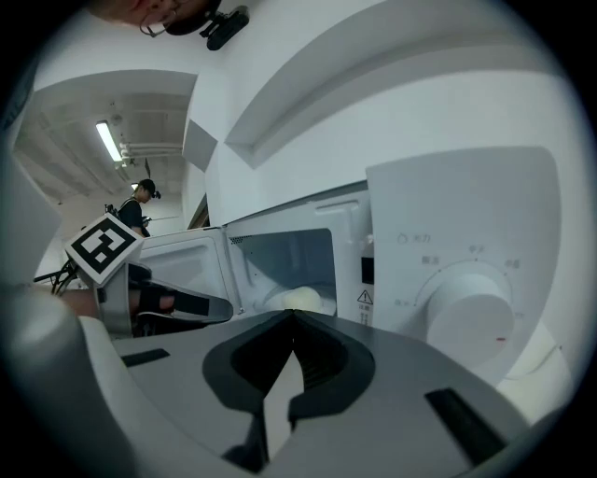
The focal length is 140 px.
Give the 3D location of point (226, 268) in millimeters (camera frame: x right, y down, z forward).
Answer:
(-173, 69, 315)

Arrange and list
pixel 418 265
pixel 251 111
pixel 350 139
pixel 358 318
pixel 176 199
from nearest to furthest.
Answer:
pixel 418 265
pixel 358 318
pixel 350 139
pixel 251 111
pixel 176 199

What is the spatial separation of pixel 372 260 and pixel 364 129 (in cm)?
40.3

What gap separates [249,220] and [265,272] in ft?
0.76

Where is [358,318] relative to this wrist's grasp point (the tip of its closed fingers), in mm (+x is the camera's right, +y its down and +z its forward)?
(62, 20, 7)

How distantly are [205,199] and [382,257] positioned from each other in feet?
5.65

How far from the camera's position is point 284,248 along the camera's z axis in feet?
1.52

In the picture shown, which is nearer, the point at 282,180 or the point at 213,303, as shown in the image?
the point at 213,303

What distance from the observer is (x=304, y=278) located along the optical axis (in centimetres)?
48.2

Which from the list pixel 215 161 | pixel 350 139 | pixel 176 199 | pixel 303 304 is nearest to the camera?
pixel 303 304

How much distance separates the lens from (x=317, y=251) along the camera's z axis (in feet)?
1.50

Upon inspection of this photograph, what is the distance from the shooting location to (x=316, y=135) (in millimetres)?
415

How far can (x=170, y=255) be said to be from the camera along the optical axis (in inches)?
9.38

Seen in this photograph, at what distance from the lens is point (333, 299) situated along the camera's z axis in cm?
28.0

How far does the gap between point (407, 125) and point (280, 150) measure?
0.48 metres

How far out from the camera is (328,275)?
422mm

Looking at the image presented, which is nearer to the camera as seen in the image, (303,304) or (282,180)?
(303,304)

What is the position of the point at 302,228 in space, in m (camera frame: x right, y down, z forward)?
(0.005, -0.012, 0.143)

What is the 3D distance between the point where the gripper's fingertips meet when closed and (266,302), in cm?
24.5

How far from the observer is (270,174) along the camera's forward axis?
0.62m

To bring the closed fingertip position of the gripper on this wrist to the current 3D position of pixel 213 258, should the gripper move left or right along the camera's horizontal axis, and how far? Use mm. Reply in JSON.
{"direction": "left", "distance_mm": 192}

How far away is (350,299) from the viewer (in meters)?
0.12

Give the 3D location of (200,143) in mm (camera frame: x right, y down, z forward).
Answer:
(-566, -556, 623)

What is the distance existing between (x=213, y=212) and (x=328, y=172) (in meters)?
0.71

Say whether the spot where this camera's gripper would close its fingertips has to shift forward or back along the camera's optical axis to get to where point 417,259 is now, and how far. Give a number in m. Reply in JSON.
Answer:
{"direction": "back", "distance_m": 0.055}

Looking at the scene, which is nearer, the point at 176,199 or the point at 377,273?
the point at 377,273

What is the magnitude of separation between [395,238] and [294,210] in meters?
0.10
